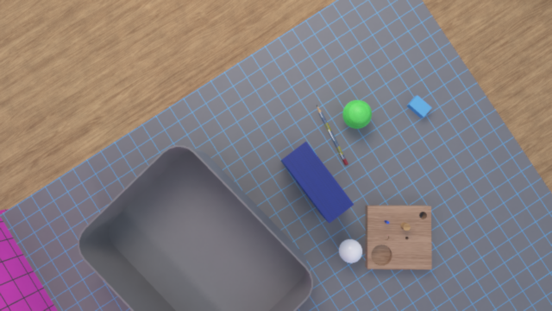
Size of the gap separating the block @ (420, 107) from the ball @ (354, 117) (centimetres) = 8.4
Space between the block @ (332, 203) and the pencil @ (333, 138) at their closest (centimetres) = 4.6
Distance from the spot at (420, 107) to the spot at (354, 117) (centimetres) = 14.9
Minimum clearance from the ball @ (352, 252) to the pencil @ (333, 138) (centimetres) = 14.8
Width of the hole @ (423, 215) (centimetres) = 1.5
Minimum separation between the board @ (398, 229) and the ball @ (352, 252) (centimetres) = 1.2
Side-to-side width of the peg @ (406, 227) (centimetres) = 1.4
